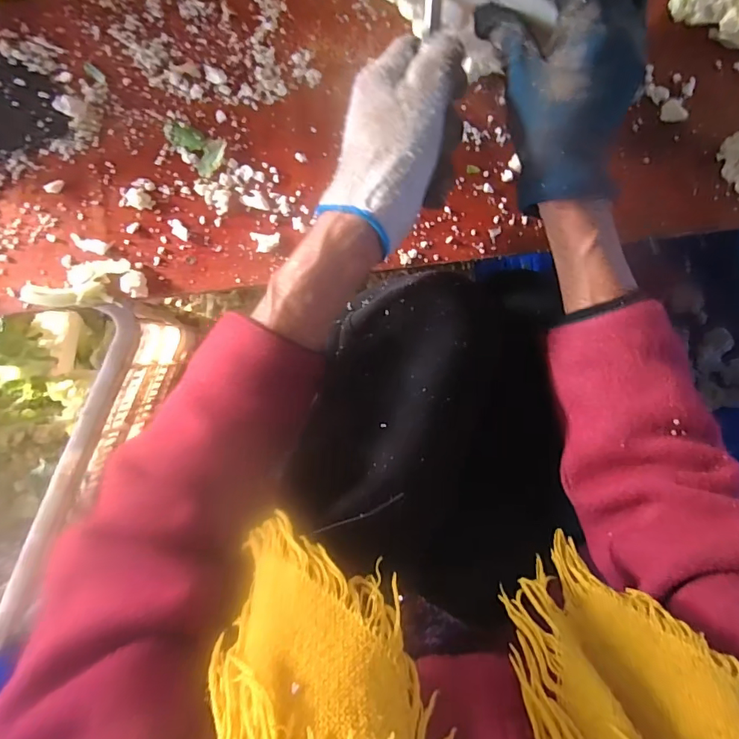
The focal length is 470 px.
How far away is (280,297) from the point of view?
0.910 feet

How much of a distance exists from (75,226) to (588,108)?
35.9cm

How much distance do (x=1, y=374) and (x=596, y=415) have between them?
68.6cm

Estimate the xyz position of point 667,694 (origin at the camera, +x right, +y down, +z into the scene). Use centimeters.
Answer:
(12.1, 13.0, 19.1)

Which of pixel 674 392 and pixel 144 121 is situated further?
pixel 144 121

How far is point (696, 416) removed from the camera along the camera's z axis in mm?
294

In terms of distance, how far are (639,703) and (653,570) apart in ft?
0.29

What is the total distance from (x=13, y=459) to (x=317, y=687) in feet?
2.00

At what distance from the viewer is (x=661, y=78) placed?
382mm

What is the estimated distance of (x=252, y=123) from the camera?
0.36 metres

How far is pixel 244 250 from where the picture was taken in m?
0.36

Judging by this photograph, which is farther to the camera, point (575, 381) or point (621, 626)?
point (575, 381)

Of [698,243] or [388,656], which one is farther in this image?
[698,243]

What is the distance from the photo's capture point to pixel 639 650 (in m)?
0.21

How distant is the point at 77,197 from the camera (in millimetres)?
354

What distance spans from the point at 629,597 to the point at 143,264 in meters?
0.38

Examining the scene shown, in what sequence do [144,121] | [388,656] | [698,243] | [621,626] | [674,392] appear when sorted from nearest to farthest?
1. [388,656]
2. [621,626]
3. [674,392]
4. [144,121]
5. [698,243]

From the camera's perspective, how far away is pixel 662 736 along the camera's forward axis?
0.593 ft

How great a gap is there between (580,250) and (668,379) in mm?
101

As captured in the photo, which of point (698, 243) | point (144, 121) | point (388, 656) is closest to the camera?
point (388, 656)

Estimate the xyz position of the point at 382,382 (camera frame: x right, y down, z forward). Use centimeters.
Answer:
(1.0, 0.7, 31.9)

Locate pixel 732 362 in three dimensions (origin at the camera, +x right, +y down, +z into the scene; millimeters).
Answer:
(618, -13, 754)

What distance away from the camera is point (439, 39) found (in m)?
0.27
